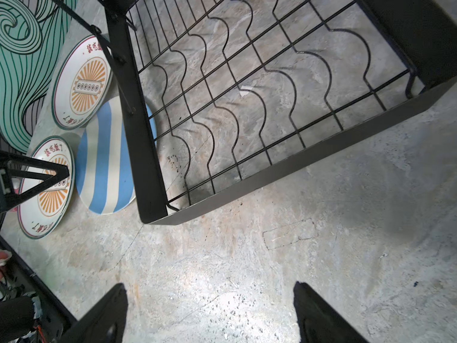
<question>Which way across the photo must the dish rack at pixel (266,82) be dragged so that it reaches the striped plate at pixel (105,186)? Pick right or left.
A: right
B: left</question>
<answer>B</answer>
<question>Moving the striped plate at pixel (105,186) toward the dish rack at pixel (266,82): up or down, as seen in the picture?
A: up
B: down</question>
<answer>A</answer>
<question>To end up at the dish rack at pixel (266,82), does the striped plate at pixel (105,186) have to move farther from the camera or closer to it?
A: closer
B: farther</question>
<answer>A</answer>
